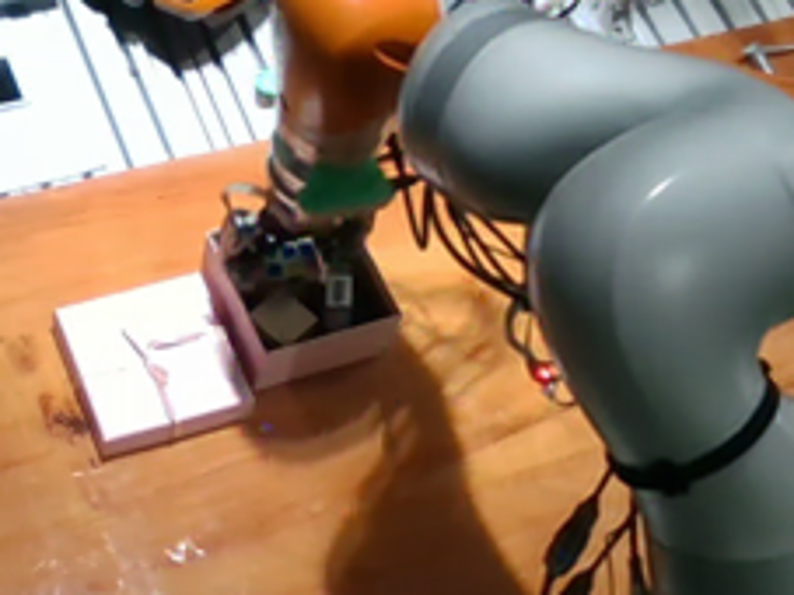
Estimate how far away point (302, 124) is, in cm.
125.5
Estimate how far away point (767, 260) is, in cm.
83.8
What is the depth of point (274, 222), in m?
1.427
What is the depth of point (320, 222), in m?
1.395
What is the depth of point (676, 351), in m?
0.847
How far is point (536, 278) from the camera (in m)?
0.882
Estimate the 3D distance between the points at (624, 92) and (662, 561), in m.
0.282
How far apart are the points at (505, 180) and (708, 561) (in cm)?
26.6
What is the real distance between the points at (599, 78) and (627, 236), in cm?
17.2
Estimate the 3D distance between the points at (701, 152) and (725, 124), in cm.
2.9
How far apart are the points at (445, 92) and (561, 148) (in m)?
0.088
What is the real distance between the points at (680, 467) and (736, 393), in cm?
5.3
